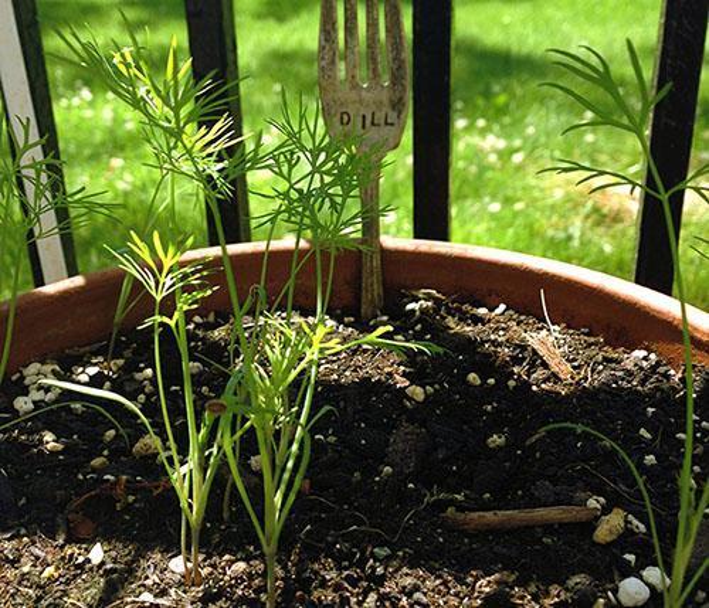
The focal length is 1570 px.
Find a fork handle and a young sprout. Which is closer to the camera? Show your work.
Fork handle: pixel (372, 250), depth ≈ 41.5 cm
Young sprout: pixel (284, 333), depth ≈ 37.0 cm
Compare the depths: 37.0 < 41.5
Closer: young sprout
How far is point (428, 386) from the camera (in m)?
0.40
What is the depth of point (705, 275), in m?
0.55
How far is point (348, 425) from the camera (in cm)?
38.7
